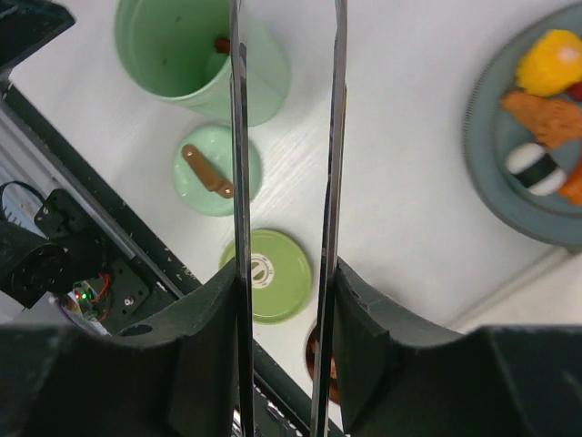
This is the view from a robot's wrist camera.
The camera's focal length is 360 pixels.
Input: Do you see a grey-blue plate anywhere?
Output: yes
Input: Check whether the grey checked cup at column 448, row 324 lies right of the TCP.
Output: I don't see the grey checked cup anywhere in the frame.
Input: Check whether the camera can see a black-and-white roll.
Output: yes
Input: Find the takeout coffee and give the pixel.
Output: I don't see any takeout coffee in this image.
